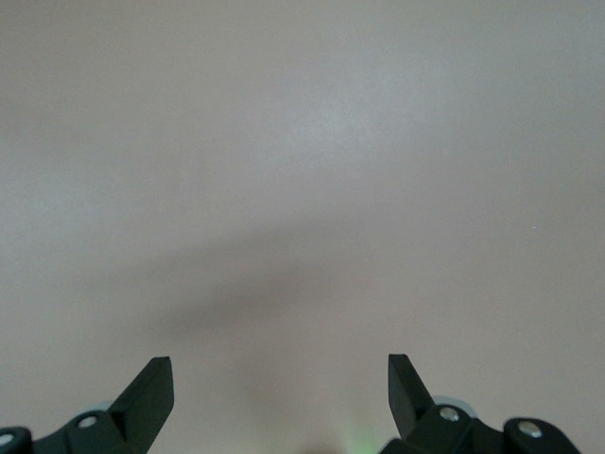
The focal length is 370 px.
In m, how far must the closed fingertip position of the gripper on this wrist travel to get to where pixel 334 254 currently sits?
0.478

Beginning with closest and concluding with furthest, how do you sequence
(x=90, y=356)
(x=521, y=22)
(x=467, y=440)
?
1. (x=467, y=440)
2. (x=521, y=22)
3. (x=90, y=356)

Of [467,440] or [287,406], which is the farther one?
[287,406]

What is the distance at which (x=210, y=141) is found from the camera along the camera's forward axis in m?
0.611

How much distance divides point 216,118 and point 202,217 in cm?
16.7

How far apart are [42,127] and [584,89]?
90.1 centimetres

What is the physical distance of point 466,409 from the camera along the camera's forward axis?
67.2 centimetres

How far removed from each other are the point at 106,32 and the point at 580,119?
790mm

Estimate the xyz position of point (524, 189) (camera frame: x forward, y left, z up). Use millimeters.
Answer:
(618, -373, 66)

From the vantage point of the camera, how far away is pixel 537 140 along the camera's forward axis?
606mm

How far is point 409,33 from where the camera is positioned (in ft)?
1.910

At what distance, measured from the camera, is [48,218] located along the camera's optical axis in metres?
0.631

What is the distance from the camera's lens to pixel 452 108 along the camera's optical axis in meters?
0.599

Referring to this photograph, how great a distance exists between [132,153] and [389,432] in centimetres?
68.7

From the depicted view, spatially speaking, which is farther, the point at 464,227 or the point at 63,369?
the point at 63,369

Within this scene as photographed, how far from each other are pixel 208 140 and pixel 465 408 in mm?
669

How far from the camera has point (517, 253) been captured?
0.635 meters

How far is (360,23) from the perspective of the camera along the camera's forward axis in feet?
1.904

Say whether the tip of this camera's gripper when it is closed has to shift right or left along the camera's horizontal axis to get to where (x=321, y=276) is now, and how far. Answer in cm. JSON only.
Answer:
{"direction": "right", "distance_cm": 4.1}

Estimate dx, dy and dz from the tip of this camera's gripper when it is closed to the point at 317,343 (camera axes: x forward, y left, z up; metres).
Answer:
(0.498, -0.033, -0.149)

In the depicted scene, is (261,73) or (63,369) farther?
(63,369)

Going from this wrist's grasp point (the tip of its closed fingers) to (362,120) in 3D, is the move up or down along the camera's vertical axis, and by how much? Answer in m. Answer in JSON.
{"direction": "up", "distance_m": 0.238}

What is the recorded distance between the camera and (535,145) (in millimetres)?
607

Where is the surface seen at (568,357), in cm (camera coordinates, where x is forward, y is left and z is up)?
(66.2, -48.2, -23.7)

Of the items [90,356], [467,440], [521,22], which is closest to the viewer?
[467,440]

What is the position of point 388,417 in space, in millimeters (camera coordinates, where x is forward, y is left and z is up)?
(682, -156, -355)

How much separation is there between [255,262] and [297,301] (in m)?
0.101
